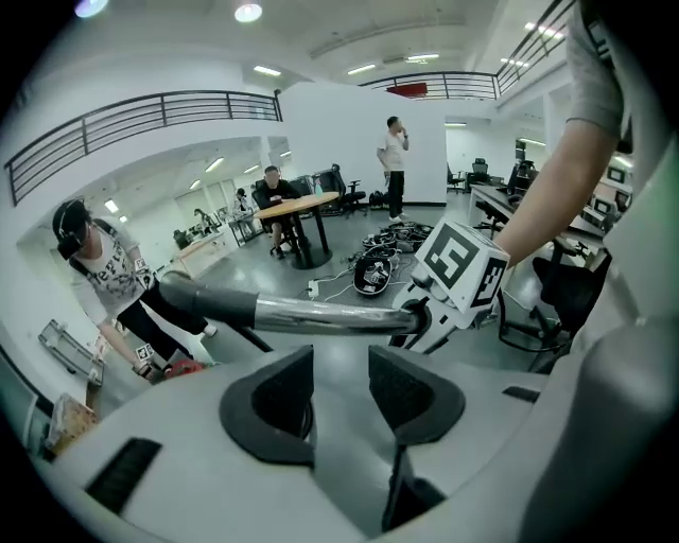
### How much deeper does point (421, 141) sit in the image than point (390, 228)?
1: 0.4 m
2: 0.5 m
2

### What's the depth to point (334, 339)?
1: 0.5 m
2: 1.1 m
2

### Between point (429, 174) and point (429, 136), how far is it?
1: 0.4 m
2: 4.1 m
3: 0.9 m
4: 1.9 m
3

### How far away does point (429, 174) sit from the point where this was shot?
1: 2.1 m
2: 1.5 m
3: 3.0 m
3

